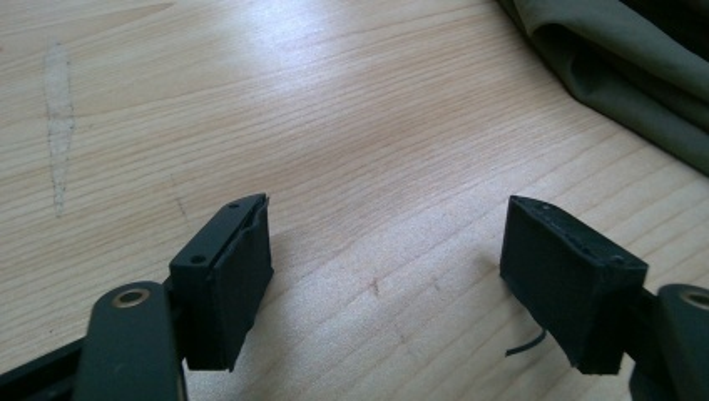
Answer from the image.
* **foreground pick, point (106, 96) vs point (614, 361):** point (614, 361)
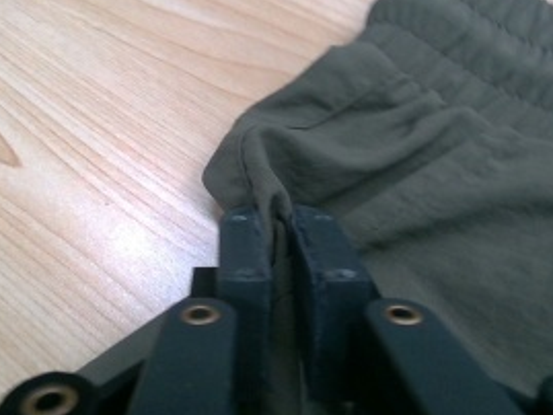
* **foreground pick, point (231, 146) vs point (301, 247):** point (301, 247)
